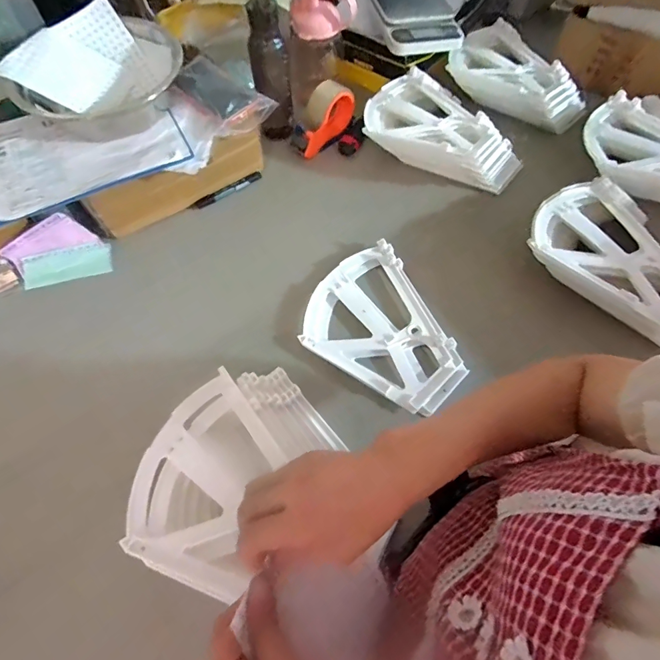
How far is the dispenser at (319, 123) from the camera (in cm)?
79.7
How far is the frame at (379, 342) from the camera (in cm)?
62.5
